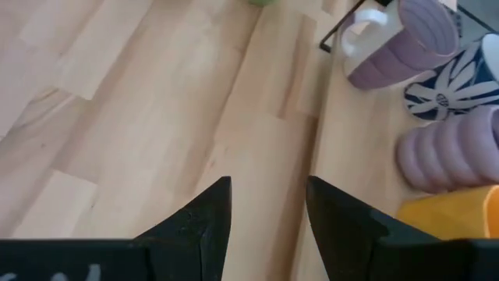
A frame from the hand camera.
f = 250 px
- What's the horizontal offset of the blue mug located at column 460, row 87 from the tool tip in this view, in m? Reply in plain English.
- For the fingers to line up with the blue mug located at column 460, row 87, the hand should shift 0.241 meters right.
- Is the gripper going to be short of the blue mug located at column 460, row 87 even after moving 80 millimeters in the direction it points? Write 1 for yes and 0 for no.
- 1
